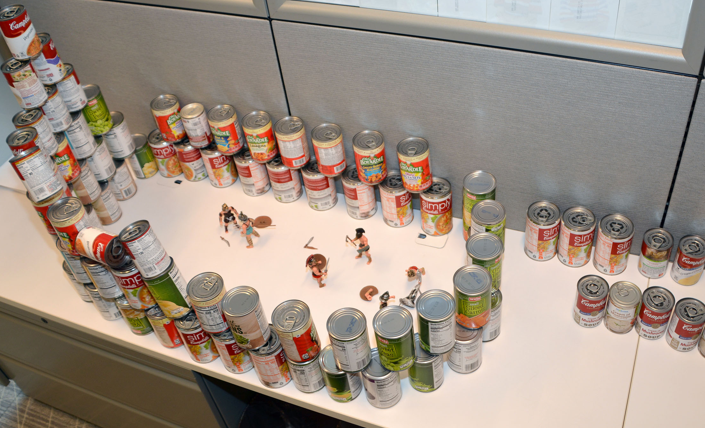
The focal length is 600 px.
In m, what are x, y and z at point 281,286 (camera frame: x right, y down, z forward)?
(-0.19, 0.20, 1.65)

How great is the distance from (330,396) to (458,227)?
622 millimetres

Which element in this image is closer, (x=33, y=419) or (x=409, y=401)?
(x=409, y=401)

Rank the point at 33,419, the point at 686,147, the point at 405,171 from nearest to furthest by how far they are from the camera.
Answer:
the point at 686,147 → the point at 405,171 → the point at 33,419

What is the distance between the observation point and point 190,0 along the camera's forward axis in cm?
162

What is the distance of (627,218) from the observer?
1.52 m

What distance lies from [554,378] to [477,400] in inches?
7.4

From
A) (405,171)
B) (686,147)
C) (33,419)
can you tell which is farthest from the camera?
(33,419)

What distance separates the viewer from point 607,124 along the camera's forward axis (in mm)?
1385

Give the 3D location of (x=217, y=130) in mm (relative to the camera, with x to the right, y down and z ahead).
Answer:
(-398, -247, 1796)

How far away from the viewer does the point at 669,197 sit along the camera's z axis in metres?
1.45

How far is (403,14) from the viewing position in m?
1.42

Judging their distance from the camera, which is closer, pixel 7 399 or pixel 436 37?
pixel 436 37

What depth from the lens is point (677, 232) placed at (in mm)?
1511

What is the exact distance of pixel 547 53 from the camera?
133 centimetres

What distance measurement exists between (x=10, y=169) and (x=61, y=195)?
0.72m

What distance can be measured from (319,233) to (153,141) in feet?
2.14

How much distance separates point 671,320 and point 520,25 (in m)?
0.76

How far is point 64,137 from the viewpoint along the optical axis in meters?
1.68

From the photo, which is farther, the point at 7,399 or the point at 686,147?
the point at 7,399

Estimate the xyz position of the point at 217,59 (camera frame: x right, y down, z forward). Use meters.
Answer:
(-0.39, -0.44, 1.75)

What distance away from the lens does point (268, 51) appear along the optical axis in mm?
1654

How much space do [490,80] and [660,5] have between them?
39cm
